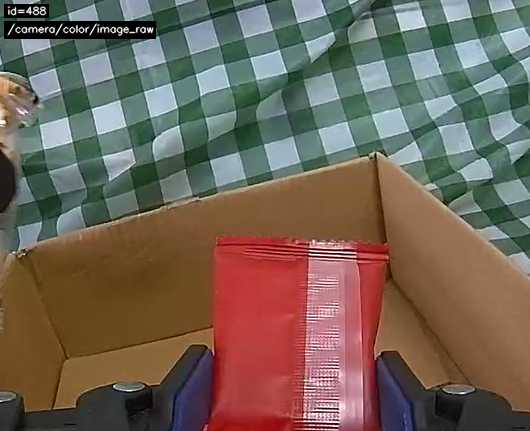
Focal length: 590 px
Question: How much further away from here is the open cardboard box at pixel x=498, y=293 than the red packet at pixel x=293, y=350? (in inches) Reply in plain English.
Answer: Depth difference is 4.8 in.

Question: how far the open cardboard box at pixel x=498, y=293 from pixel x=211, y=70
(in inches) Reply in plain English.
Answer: approx 17.7 in

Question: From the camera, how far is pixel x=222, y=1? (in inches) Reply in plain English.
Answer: Roughly 24.7 in from the viewpoint.

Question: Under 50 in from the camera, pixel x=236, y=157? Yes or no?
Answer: Yes

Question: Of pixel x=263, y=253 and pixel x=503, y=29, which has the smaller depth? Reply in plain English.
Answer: Pixel x=263, y=253, I think.

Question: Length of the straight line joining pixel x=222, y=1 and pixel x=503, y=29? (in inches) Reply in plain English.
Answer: The distance is about 13.0 in.

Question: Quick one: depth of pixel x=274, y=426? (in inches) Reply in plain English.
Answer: Close to 5.2 in.

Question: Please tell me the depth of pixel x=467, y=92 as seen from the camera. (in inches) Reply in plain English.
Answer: I'd estimate 24.5 in.

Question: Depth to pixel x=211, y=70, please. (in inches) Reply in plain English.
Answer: 24.8 in from the camera.

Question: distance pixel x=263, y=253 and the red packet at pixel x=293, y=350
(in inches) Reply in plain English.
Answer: I'd say 1.1 in.

